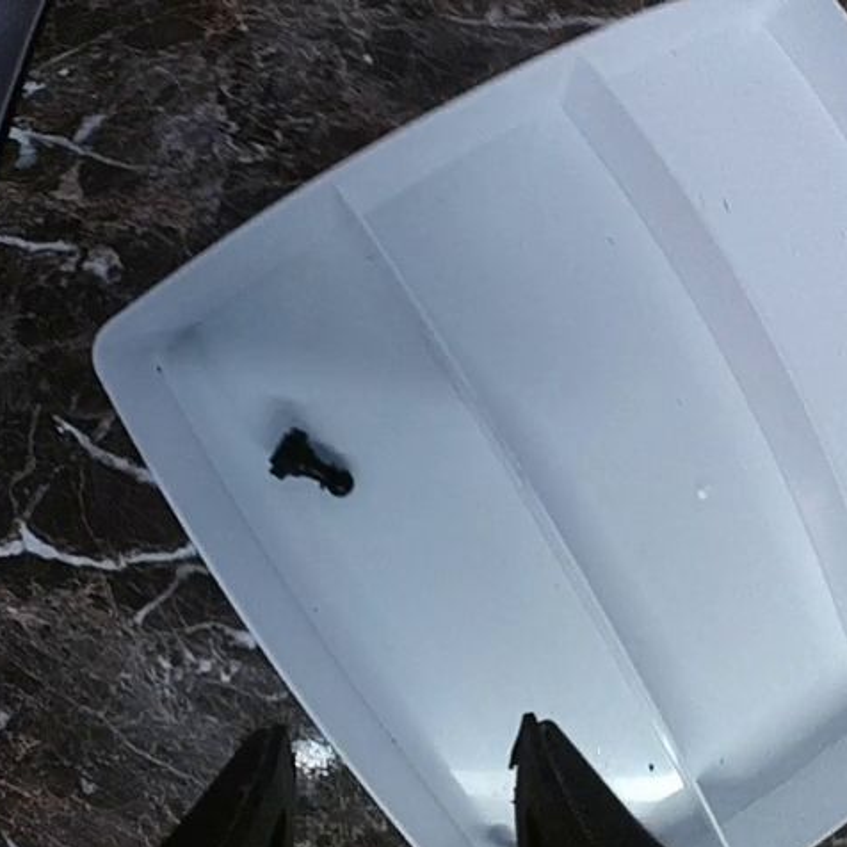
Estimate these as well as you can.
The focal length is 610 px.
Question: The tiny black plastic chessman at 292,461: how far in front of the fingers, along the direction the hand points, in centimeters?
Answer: The tiny black plastic chessman at 292,461 is 10.1 cm ahead.

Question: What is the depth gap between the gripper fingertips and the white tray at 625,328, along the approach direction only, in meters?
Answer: 0.111 m forward.

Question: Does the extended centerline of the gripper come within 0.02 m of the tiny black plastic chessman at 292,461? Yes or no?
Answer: No.

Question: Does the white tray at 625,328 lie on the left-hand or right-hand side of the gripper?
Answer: Should be right.

